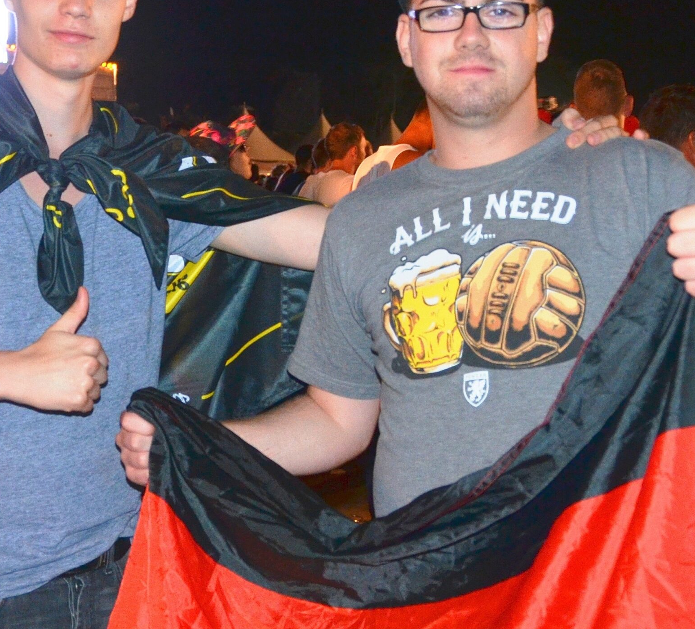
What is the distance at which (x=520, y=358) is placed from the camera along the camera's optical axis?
2.35 meters

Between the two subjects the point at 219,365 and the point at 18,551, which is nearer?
the point at 18,551

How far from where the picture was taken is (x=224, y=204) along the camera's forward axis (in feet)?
9.09

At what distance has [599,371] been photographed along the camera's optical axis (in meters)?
2.21

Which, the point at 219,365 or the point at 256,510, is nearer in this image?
the point at 256,510

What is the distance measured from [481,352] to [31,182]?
1.02 meters

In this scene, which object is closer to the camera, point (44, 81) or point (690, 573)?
point (690, 573)

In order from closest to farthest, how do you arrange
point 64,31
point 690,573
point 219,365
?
point 690,573, point 64,31, point 219,365

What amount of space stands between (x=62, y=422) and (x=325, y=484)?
20.4ft

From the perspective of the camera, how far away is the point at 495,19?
249 centimetres

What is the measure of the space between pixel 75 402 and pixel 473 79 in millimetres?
1038

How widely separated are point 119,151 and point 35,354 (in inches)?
27.6

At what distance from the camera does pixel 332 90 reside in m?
22.7

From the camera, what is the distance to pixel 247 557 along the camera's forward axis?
240cm

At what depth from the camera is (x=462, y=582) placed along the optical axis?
229 cm

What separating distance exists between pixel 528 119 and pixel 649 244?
1.51 ft

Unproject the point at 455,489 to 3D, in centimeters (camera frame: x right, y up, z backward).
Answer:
(21, -34, -231)

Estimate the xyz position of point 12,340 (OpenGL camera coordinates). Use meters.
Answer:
(-0.68, -0.05, -2.36)

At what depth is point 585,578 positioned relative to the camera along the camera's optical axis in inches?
85.6

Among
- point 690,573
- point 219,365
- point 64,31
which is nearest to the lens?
point 690,573

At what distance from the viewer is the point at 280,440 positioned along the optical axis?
272cm

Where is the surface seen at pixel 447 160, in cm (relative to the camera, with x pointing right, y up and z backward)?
(22, 33, -257)

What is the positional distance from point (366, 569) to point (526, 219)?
0.77m
